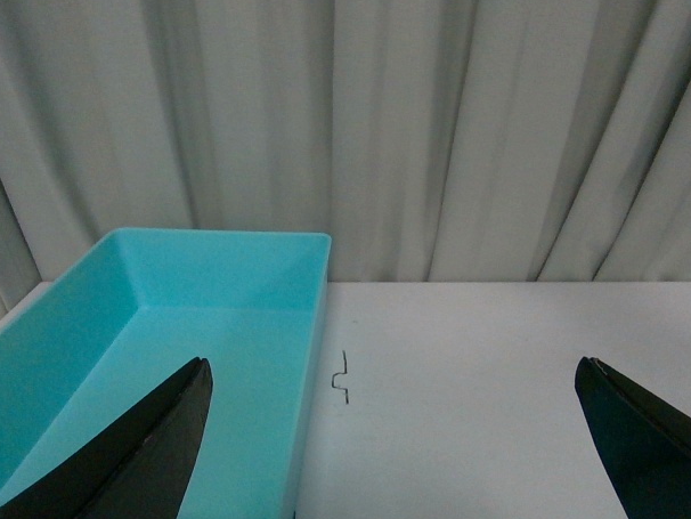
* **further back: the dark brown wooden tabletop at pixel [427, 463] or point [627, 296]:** Not in this picture.
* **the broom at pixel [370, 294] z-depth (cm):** Not visible.
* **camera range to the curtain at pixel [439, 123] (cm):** 48.7
